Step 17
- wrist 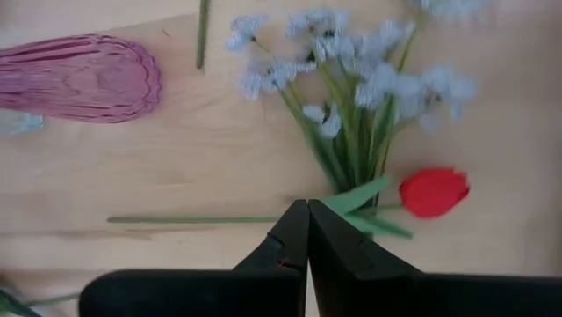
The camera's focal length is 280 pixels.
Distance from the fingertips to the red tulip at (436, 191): 14.1 centimetres.
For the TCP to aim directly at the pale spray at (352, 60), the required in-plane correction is 4.2 centimetres to the right and 5.1 centimetres up.
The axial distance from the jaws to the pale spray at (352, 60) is 12.9 centimetres.
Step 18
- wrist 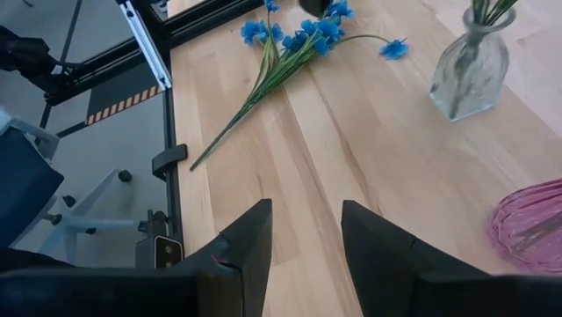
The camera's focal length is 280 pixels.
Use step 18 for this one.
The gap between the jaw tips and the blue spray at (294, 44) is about 36.0 centimetres.
